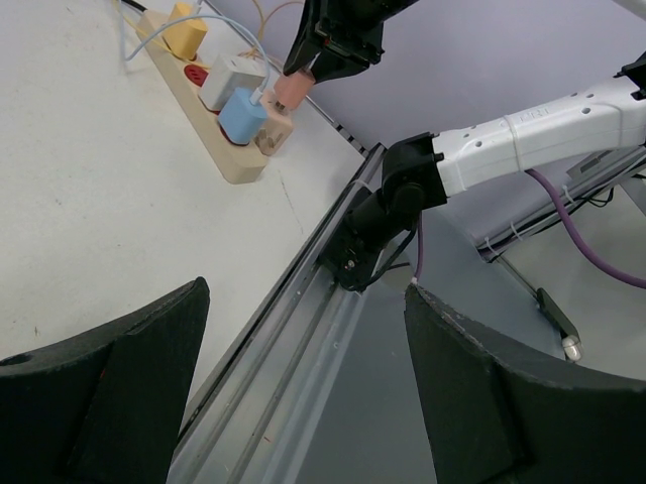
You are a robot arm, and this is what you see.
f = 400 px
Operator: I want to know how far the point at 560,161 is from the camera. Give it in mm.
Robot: It's roughly 689 millimeters from the lens.
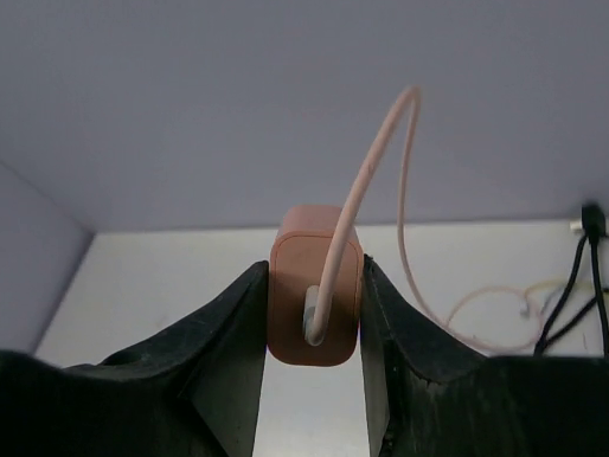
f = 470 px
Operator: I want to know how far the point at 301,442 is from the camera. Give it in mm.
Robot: It's roughly 577 millimeters from the lens.
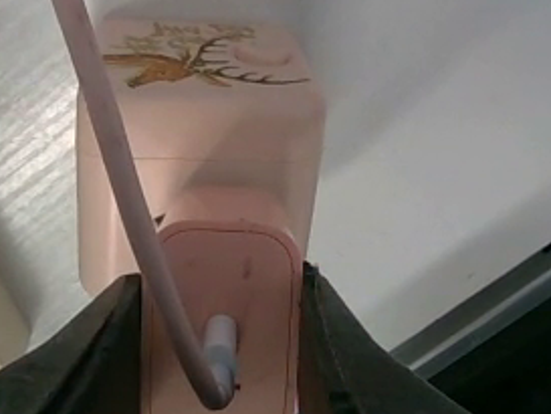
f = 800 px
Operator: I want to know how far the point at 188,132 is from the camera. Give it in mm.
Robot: It's roughly 168 millimeters from the lens.
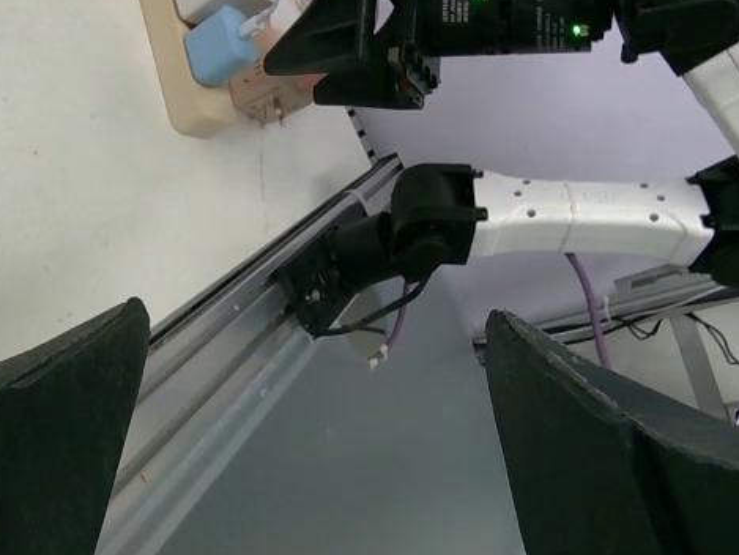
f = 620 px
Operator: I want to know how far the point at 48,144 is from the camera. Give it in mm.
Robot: It's roughly 355 millimeters from the lens.
